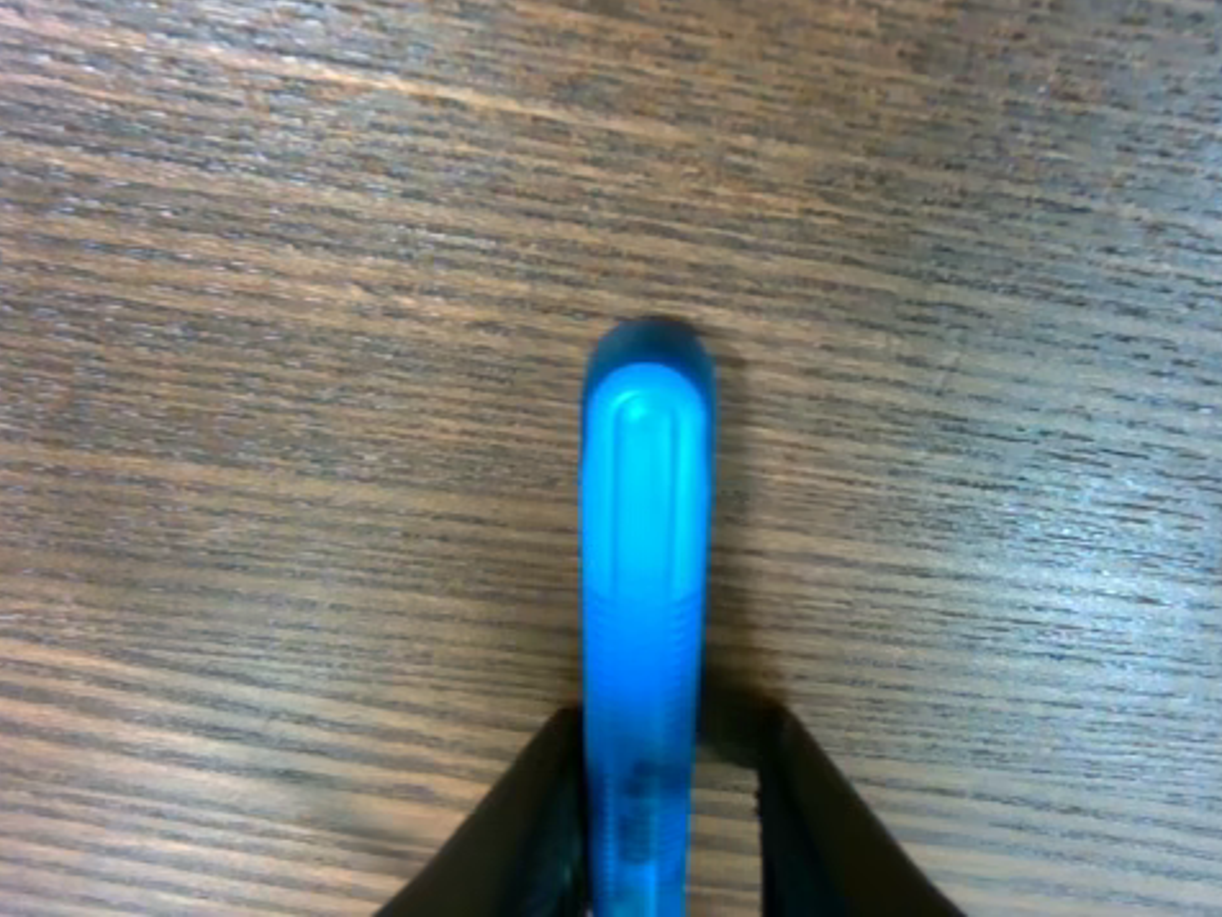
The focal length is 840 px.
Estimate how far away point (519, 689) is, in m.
0.09
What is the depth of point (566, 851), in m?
0.08
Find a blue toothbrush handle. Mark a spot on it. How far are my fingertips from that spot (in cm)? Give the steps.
Where the fingertips would meet: at (672, 752), depth ~ 9.5 cm
Blue toothbrush handle: at (648, 389), depth ~ 6.1 cm
Ahead = object depth - fingertip depth = 6.1 - 9.5 = -3.4 cm
Right of the fingertips ~ -0.1 cm
Down from the fingertips ~ -3.9 cm
Distance = sqrt(ahead**2 + right**2 + down**2) = sqrt((-3.4)**2 + (-0.1)**2 + (-3.9)**2) = 5.2 cm
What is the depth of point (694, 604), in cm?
7.2
